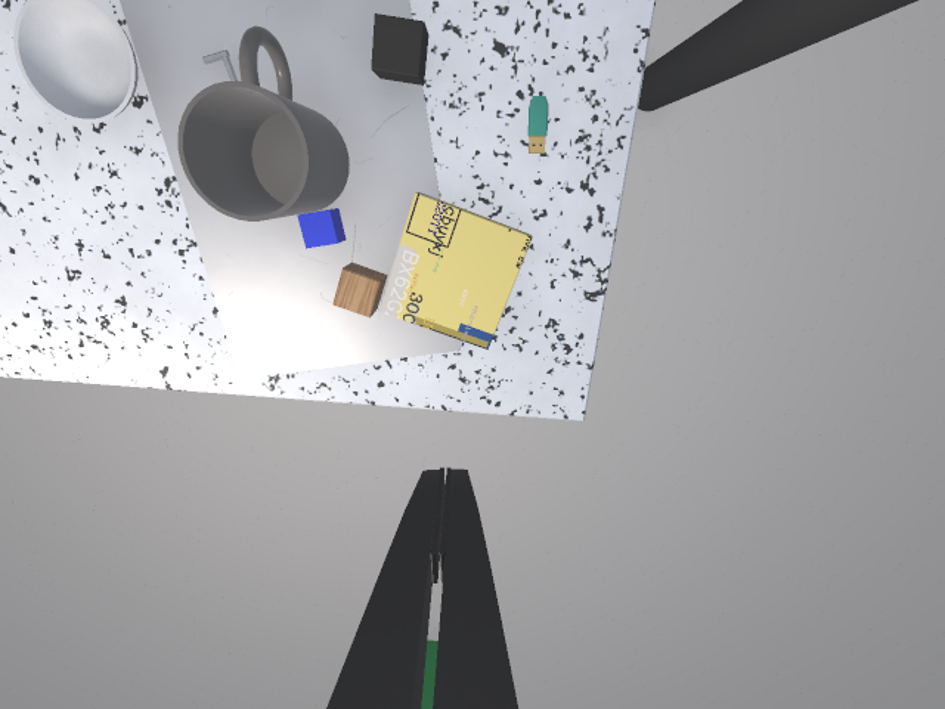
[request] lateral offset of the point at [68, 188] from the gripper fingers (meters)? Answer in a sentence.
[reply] The lateral offset of the point at [68, 188] from the gripper fingertips is 0.317 meters to the left.
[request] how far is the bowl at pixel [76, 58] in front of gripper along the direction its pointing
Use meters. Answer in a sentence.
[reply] Along the tool axis, the bowl at pixel [76, 58] sits beyond the tool tip by 0.294 meters.
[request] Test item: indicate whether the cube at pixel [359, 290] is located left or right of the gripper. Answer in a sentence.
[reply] With respect to the fingers, the cube at pixel [359, 290] is located on the left.
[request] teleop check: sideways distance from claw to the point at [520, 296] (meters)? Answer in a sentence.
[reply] To be in line with the point at [520, 296], the fingertips should slide 0.048 meters to the right.
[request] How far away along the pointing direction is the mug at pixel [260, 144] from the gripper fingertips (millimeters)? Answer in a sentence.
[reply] The fingertips would come level with the mug at pixel [260, 144] after a forward move of 291 millimeters.
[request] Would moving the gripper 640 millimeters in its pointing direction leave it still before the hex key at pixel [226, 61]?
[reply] Nope.
